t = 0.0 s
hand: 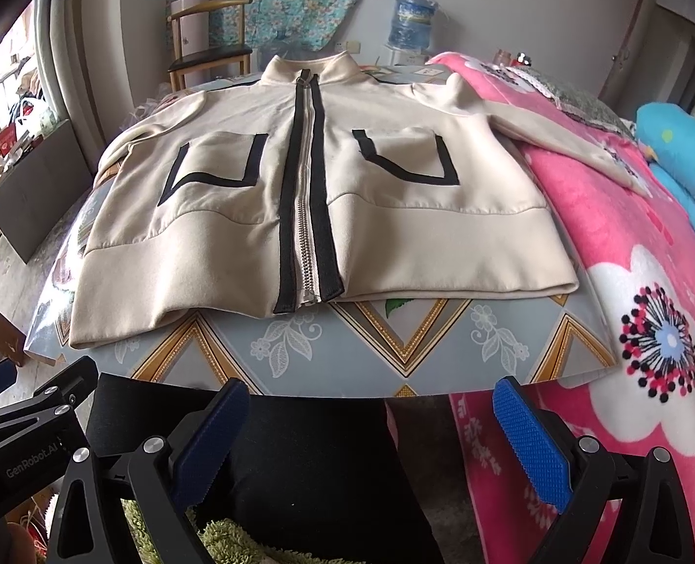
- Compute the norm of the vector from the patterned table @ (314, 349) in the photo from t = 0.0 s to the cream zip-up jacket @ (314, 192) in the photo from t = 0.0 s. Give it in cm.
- Approx. 12.4 cm.
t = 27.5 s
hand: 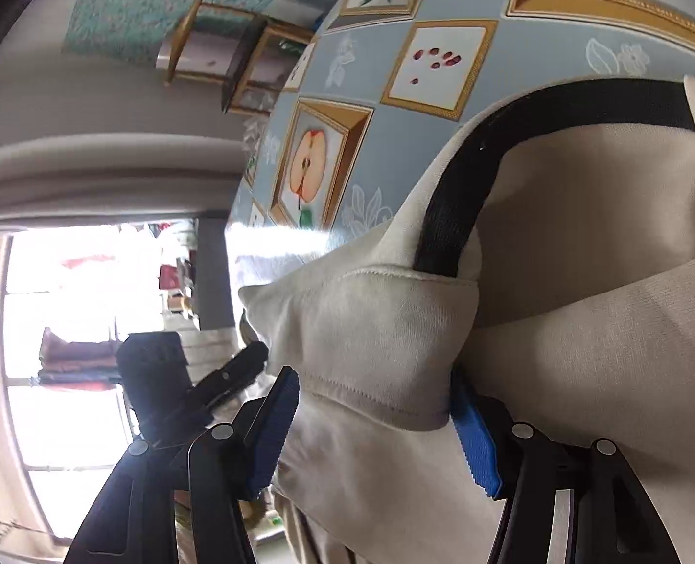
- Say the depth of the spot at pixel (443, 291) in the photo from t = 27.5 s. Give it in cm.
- Approx. 9.1 cm.
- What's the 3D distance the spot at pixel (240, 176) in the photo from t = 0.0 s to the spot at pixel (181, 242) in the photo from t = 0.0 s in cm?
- Approx. 10.6 cm.
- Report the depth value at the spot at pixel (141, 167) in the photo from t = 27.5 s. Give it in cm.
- Approx. 136.5 cm.
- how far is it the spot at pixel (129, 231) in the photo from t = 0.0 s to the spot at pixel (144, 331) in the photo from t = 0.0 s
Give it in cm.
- Approx. 10.4 cm.
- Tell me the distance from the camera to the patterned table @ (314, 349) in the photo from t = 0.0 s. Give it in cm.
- Approx. 17.4 cm.
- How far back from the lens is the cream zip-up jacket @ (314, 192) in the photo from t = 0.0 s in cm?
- Approx. 23.3 cm.
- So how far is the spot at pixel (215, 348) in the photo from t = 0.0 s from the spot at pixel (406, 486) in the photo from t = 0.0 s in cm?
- Approx. 16.0 cm.
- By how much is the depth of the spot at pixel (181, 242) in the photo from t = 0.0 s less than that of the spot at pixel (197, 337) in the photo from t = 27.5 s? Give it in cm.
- 216.2 cm.
